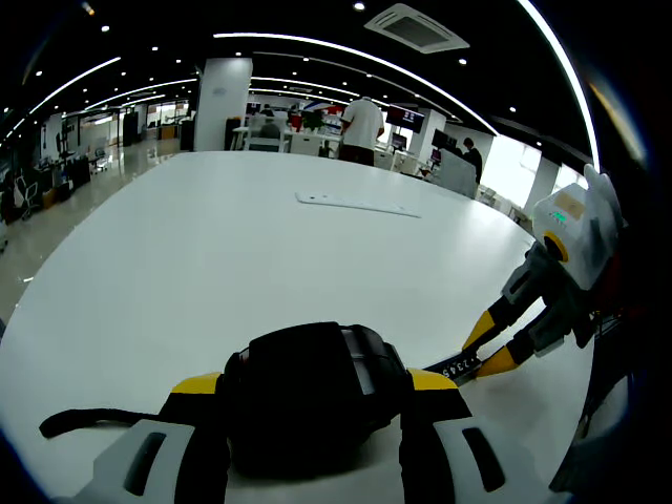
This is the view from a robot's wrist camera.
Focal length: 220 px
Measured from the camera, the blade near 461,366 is 156 millimetres away.
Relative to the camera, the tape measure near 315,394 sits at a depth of 61 millimetres.
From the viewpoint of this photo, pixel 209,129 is 3920 millimetres away.
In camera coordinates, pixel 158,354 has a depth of 123 millimetres.
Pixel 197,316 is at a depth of 161 millimetres.
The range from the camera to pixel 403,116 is 3250 millimetres.
